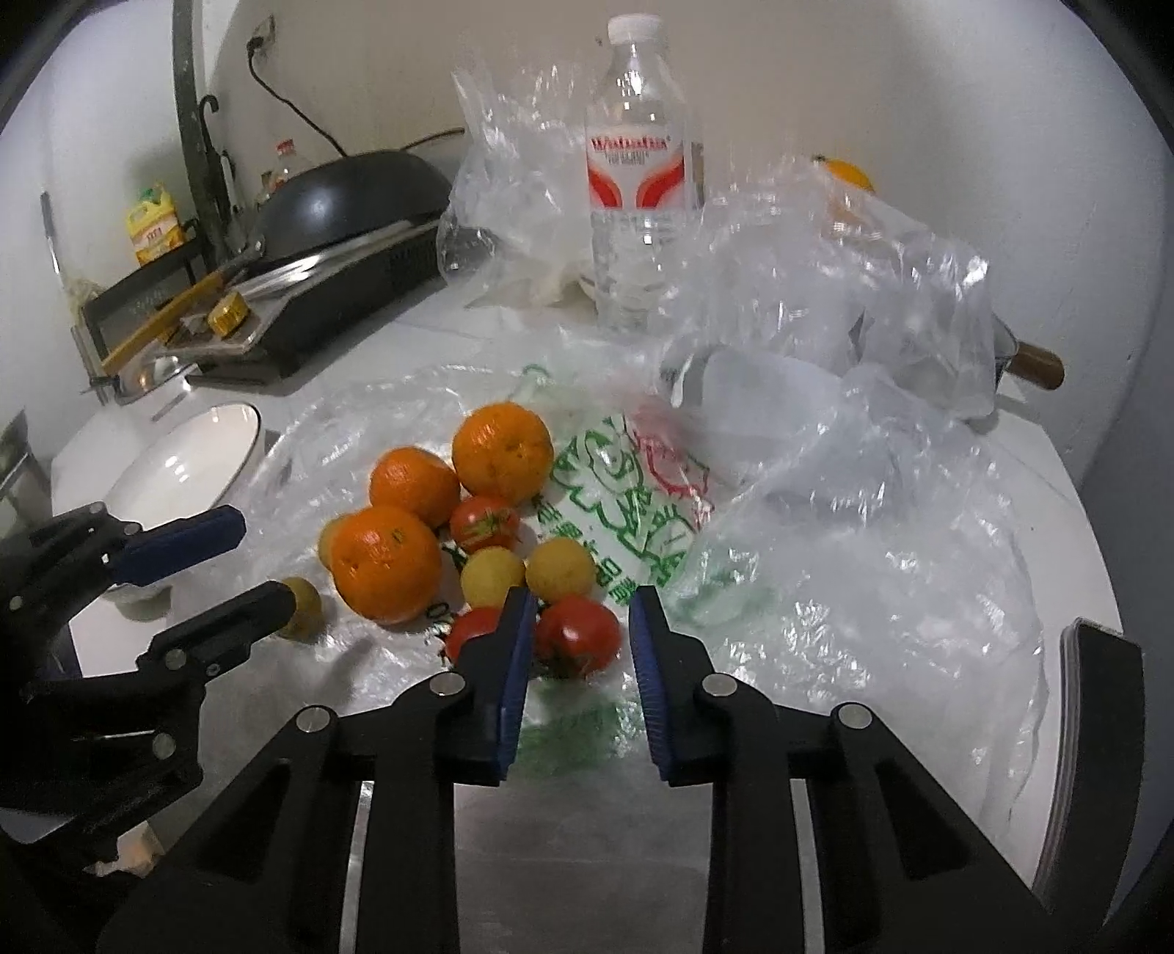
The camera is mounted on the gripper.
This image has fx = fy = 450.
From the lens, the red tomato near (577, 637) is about 131 mm away.
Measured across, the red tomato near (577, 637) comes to 26 mm.
